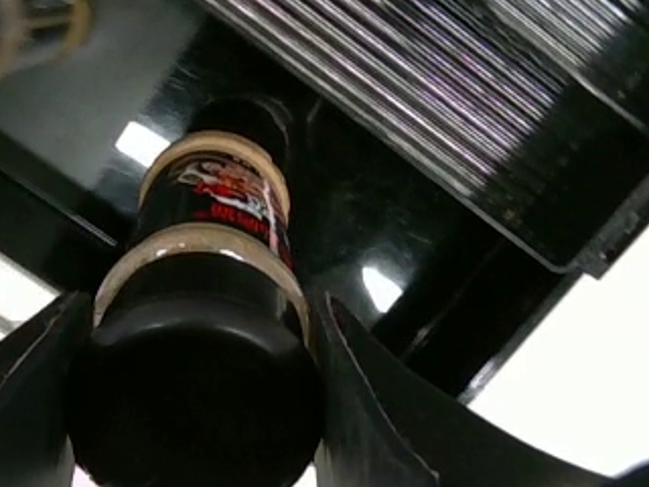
Q1. Work out how far the slim dark bottle at (x=193, y=378) is from the camera's viewpoint.
A1. Roughly 118 mm

Q2. What depth does the camera see the point at (x=479, y=189) at?
A2. Roughly 247 mm

Q3. Straight-line distance, the slim dark bottle at (x=193, y=378) to the point at (x=128, y=323)?
A3. Roughly 13 mm

Q4. Distance, the point at (x=19, y=287) to the point at (x=613, y=230)?
A4. Roughly 191 mm

Q5. what is distance of the point at (x=19, y=287) to the camera
A5. Roughly 270 mm

